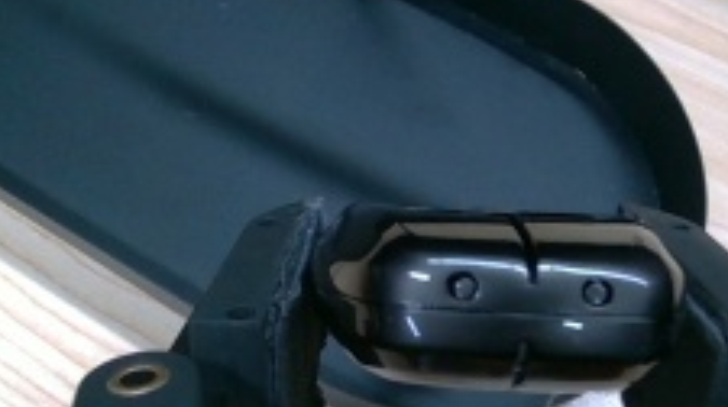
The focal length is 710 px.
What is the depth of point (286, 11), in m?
0.26
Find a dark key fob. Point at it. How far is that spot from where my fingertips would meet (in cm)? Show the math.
Where the fingertips would meet: pixel (465, 276), depth ≈ 11.2 cm
Dark key fob: pixel (493, 302), depth ≈ 8.0 cm
Ahead = object depth - fingertip depth = 8.0 - 11.2 = -3.2 cm
Right of the fingertips ≈ 0.1 cm
Down from the fingertips ≈ 0.1 cm
Straight-line distance = √(ahead² + right² + down²) = √((-3.2)² + 0.1² + 0.1²) = 3.2 cm
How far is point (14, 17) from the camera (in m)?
0.25
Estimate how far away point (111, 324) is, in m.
0.21
